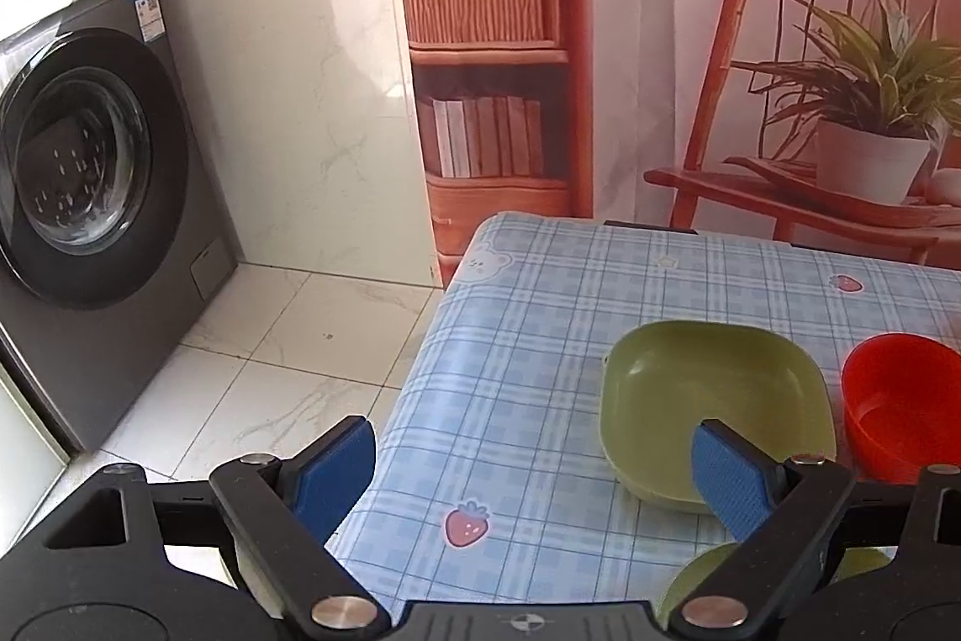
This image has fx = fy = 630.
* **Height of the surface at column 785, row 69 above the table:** 123 mm.
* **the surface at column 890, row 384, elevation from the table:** 22 mm.
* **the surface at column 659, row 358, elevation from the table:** 17 mm.
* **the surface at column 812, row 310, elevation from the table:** 0 mm.
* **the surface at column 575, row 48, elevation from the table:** 124 mm.
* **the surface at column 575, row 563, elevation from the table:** 0 mm.
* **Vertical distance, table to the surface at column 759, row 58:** 130 mm.
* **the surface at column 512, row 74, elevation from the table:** 92 mm.
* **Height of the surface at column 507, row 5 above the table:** 171 mm.
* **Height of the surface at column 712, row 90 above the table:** 86 mm.
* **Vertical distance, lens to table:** 316 mm.
